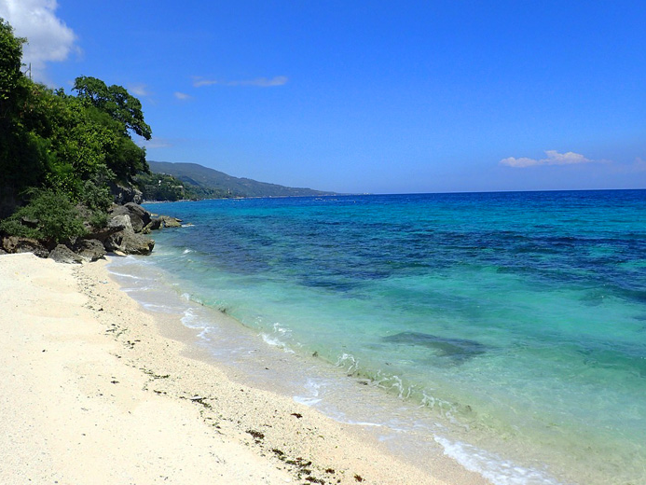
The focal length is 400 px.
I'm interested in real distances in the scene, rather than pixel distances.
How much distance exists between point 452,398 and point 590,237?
26.9 meters

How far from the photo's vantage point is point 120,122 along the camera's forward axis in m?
46.9

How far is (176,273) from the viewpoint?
17.6 metres

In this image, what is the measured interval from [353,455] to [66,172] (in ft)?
78.0

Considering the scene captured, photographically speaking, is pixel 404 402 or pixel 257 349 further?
pixel 257 349

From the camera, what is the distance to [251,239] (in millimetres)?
31741

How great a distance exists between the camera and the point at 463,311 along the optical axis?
39.3 feet

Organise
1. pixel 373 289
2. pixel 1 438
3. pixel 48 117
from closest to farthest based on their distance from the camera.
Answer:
pixel 1 438 → pixel 373 289 → pixel 48 117

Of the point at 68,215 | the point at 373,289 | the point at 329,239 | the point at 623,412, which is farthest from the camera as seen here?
the point at 329,239

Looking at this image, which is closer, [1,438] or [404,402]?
[1,438]

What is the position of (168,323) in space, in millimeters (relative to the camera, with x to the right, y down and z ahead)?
(-4091, 2128, 10398)

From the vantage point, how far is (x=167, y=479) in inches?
160

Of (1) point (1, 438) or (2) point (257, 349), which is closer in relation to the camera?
(1) point (1, 438)

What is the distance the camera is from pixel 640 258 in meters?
20.0

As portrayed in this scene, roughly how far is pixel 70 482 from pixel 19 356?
3847 millimetres

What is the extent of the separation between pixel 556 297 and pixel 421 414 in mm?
9286

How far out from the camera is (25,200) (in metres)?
18.6

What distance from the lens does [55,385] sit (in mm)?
5736

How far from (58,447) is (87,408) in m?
1.00

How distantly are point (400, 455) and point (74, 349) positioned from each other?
6104 millimetres

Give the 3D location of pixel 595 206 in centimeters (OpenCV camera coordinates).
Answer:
(4400, -581, 6729)

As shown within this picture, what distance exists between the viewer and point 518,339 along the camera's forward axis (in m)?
9.86

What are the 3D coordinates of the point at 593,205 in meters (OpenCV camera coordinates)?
(45.63, -6.23, 70.25)
